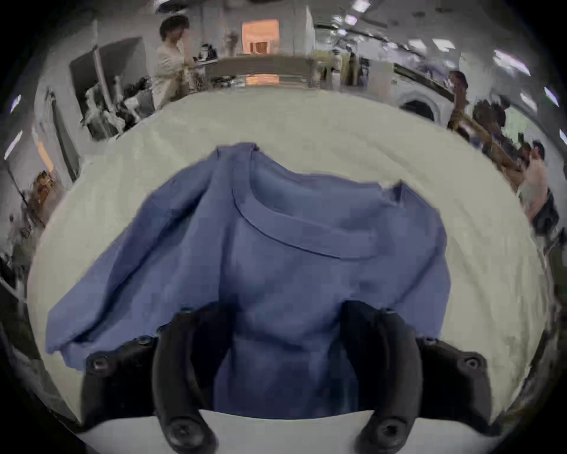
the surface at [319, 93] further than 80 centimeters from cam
no
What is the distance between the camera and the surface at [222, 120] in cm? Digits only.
21.2
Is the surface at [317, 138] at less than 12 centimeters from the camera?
no
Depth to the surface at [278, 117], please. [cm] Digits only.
21.0
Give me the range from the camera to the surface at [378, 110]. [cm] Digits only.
28.3
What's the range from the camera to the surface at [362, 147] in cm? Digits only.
16.4
